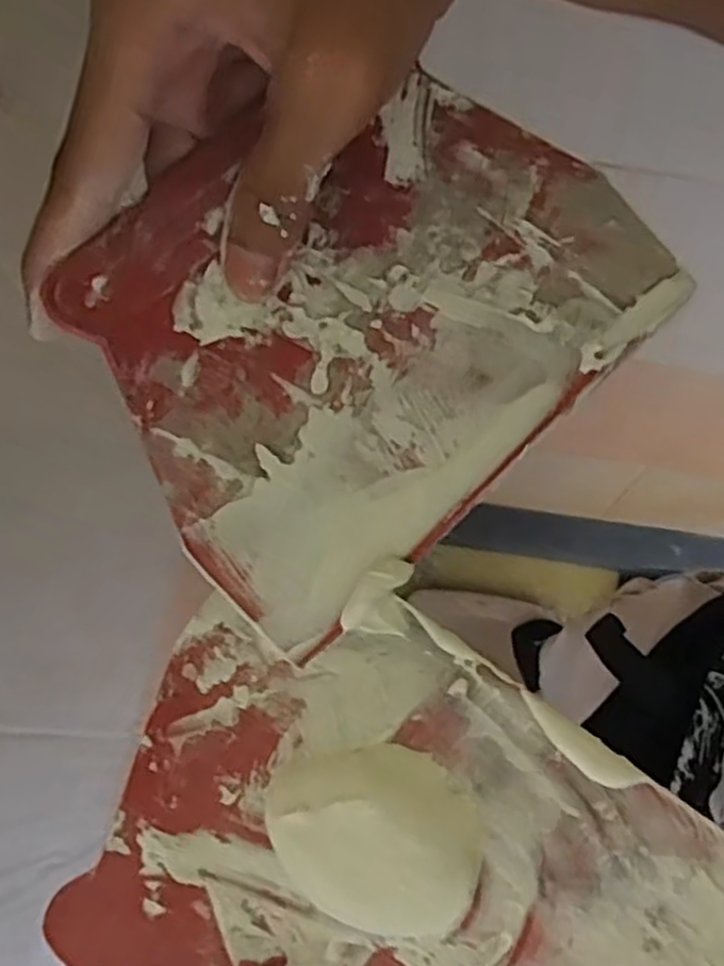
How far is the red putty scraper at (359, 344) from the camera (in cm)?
24.0
